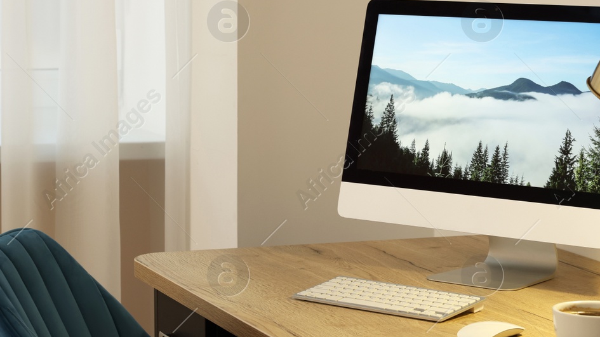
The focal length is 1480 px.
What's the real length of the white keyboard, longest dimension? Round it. 0.3 metres
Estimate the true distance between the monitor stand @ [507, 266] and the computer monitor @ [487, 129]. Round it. 0.2 metres
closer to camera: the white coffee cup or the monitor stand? the white coffee cup
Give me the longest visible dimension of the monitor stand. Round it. 0.2 metres
